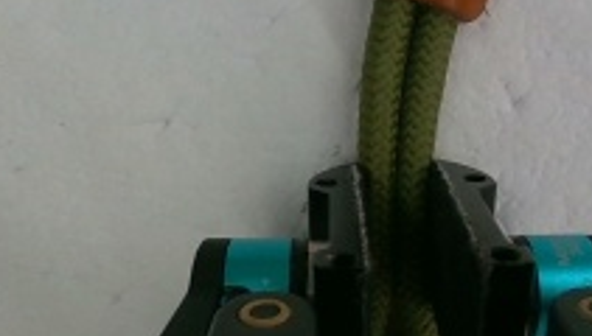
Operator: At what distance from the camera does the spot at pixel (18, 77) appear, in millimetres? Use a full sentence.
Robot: The camera is separated from the spot at pixel (18, 77) by 114 millimetres.
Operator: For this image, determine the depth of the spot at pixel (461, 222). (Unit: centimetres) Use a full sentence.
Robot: Relative to the camera, the spot at pixel (461, 222) sits at a depth of 7.6 centimetres.
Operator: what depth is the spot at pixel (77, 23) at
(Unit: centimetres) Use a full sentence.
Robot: From the viewpoint of this photo, the spot at pixel (77, 23) is 11.3 centimetres away.
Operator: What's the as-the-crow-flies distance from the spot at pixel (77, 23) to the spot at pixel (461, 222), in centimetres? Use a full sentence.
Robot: The spot at pixel (461, 222) lies at a distance from the spot at pixel (77, 23) of about 7.8 centimetres.
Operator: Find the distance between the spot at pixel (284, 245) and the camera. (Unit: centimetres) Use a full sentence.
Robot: Looking through the camera, the spot at pixel (284, 245) is about 8.2 centimetres away.
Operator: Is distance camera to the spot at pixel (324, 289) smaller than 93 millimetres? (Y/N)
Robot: Y
